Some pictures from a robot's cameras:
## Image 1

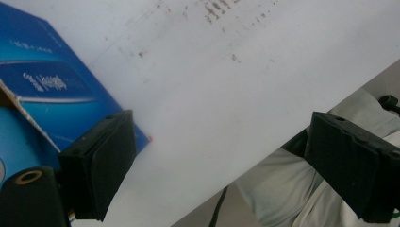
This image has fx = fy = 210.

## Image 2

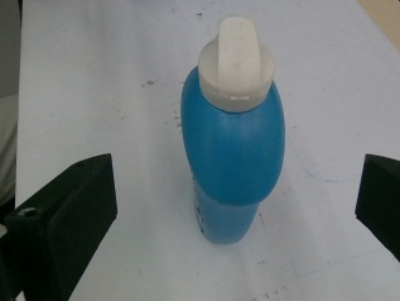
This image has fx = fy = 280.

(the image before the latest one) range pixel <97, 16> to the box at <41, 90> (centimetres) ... 16.5
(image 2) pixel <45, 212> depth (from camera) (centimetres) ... 6.3
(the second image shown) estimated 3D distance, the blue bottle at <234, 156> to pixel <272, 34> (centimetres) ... 32.2
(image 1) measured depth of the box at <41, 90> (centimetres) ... 19.9
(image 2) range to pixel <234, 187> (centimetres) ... 12.8
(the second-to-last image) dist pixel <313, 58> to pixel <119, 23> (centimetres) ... 30.3
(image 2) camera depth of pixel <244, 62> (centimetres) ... 10.7
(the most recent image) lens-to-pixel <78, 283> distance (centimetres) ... 24.9
